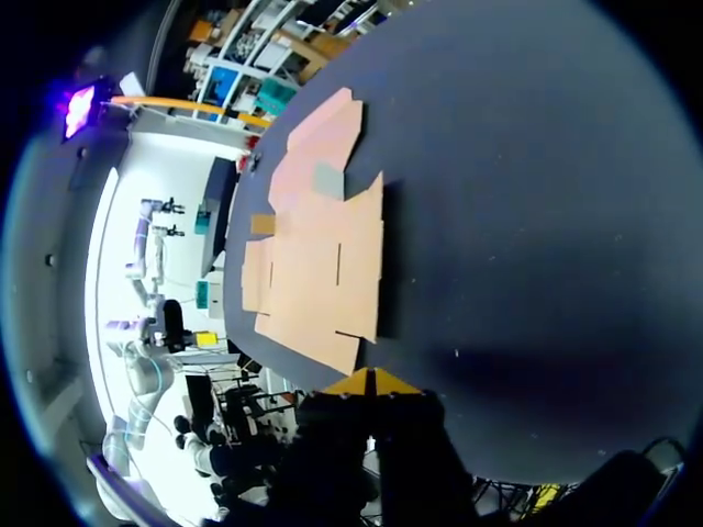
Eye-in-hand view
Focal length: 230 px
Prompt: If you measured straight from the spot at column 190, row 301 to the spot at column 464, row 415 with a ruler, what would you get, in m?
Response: 3.206

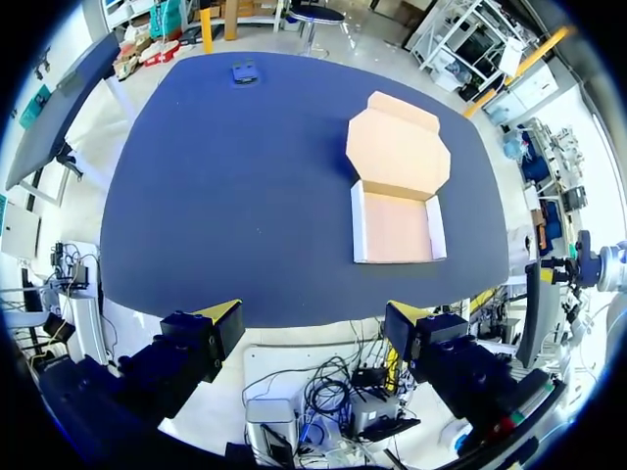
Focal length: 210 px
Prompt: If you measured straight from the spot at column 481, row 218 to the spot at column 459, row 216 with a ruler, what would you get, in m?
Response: 0.128

